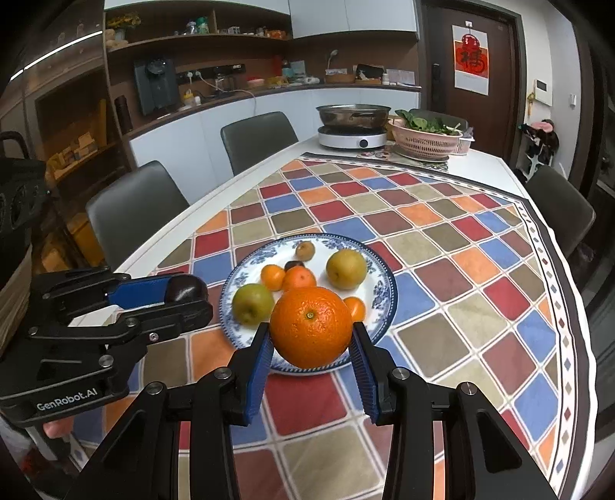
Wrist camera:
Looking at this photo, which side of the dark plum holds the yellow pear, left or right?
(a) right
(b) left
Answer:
(a)
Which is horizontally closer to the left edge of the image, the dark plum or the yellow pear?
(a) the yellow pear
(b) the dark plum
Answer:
(b)
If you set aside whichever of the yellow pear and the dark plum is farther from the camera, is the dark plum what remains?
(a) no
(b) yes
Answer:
(b)
